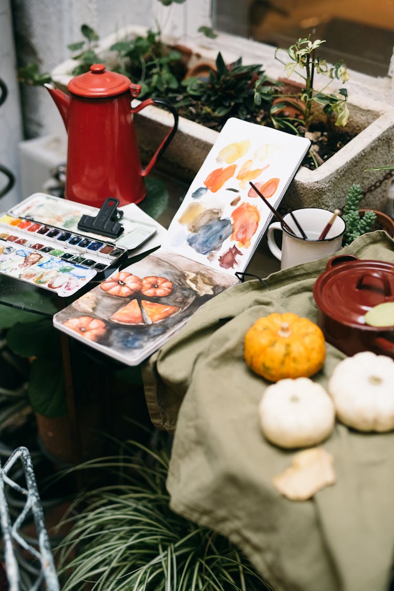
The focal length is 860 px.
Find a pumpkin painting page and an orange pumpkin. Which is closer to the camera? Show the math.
Pumpkin painting page: pixel (141, 306), depth ≈ 101.6 cm
Orange pumpkin: pixel (284, 347), depth ≈ 90.4 cm
Comparison: 90.4 < 101.6
Answer: orange pumpkin
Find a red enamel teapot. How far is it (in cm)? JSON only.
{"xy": [105, 137], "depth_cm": 116.7}
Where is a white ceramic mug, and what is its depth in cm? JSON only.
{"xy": [312, 233], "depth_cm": 109.3}
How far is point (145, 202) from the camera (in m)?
1.264
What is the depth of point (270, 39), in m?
1.492
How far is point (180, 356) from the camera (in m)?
0.960
